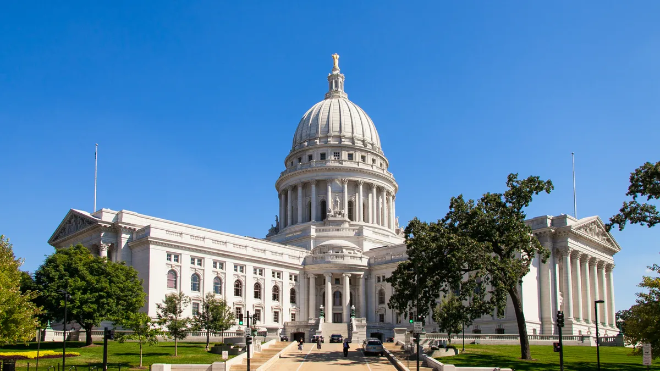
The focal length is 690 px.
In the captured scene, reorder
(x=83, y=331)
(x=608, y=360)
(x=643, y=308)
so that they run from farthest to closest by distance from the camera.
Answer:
(x=83, y=331)
(x=608, y=360)
(x=643, y=308)

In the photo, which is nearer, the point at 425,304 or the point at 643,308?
the point at 643,308

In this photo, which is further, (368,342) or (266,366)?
(368,342)

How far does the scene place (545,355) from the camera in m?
55.4

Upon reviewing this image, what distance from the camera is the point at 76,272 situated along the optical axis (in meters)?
68.9

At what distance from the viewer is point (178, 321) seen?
6025cm

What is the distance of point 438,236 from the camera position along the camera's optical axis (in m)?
56.8

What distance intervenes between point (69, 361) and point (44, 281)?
64.5 ft

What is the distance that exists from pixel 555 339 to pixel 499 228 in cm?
2455

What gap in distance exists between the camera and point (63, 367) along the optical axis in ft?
130

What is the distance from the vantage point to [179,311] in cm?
6850

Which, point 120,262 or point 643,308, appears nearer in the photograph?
point 643,308

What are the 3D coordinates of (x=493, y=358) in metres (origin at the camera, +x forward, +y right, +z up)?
(51.94, 12.25, -13.01)

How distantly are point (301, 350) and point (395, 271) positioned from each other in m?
12.4

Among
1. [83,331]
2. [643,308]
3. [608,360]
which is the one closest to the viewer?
[643,308]

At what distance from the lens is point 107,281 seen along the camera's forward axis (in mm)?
68688

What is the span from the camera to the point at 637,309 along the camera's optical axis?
45469mm

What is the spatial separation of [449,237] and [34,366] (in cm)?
3196

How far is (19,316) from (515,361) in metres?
35.9

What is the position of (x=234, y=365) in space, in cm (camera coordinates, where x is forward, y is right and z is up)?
(4681, -650, -1218)

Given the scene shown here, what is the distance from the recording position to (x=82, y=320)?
67.2m

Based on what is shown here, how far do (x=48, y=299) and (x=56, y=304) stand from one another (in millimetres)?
924

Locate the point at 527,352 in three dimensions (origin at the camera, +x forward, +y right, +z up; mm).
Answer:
(51906, 14802, -12511)
